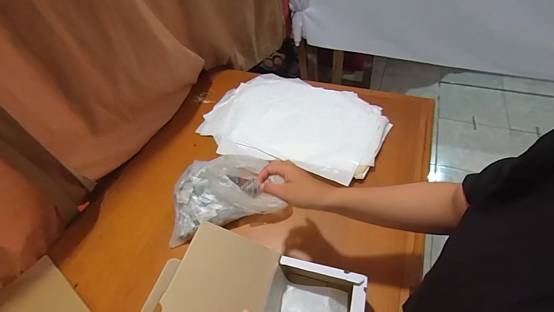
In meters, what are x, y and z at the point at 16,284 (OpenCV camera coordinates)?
(-0.540, 0.267, 0.608)

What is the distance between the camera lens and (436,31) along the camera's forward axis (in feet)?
3.921

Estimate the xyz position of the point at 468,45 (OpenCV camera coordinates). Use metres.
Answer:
(0.897, -0.519, 1.291)

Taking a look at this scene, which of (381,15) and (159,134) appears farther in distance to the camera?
(381,15)

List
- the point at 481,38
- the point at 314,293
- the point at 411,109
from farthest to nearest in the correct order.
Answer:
the point at 481,38 → the point at 411,109 → the point at 314,293

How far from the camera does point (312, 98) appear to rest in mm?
864

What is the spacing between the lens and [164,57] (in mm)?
731

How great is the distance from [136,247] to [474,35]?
1551 mm

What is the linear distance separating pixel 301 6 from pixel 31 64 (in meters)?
0.927

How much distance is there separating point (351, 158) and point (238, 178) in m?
0.283

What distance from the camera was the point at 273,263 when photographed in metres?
0.466

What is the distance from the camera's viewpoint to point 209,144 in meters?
0.806

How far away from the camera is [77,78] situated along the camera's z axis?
0.623m

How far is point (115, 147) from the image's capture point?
29.64 inches

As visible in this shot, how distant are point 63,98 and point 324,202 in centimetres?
59.6

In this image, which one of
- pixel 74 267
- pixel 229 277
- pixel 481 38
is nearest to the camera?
pixel 229 277

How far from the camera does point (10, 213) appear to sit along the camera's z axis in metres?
0.563

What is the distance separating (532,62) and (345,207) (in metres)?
1.577

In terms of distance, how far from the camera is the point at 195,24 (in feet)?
2.885

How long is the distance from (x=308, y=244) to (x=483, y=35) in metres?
1.309

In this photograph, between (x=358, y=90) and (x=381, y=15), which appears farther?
(x=381, y=15)

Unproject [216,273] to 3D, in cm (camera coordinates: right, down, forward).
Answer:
(-9.2, 17.9, 43.3)

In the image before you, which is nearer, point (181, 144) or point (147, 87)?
point (147, 87)
